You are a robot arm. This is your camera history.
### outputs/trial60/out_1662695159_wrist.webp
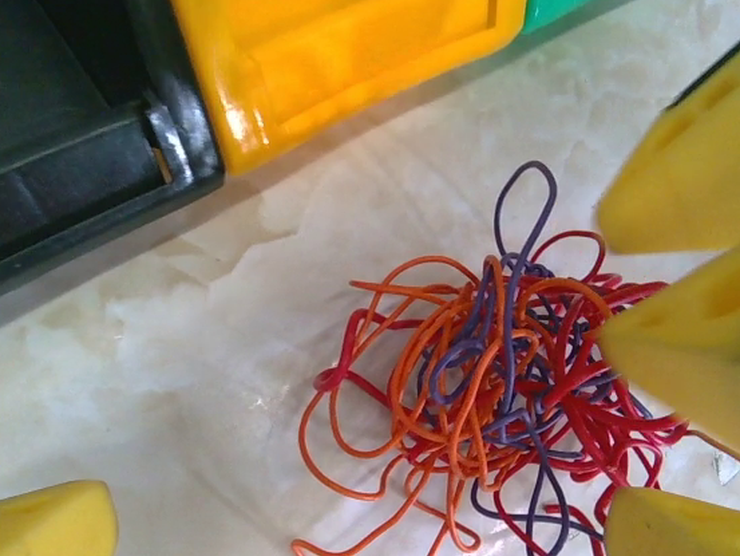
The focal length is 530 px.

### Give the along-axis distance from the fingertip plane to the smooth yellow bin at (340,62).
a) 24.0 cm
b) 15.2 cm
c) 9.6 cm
c

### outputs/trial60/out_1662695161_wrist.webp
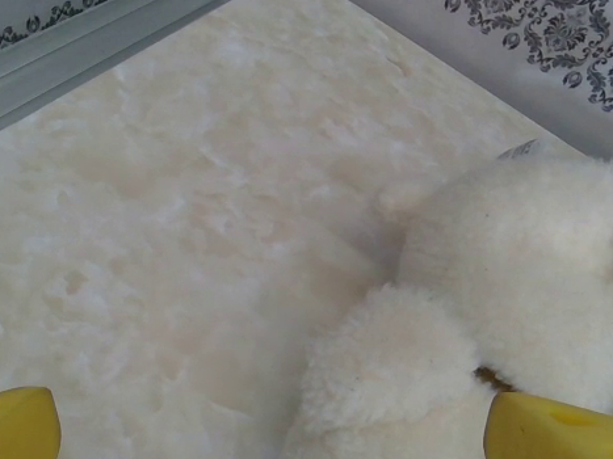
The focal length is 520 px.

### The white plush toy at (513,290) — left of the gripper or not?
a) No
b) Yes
a

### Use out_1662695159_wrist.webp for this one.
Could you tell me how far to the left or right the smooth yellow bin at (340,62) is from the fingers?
left 0.6 cm

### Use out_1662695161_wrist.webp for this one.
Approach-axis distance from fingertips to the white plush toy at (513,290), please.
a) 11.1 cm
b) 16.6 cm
a

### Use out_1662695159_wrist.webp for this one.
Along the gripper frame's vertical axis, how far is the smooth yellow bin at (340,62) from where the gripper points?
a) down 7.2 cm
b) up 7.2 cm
b

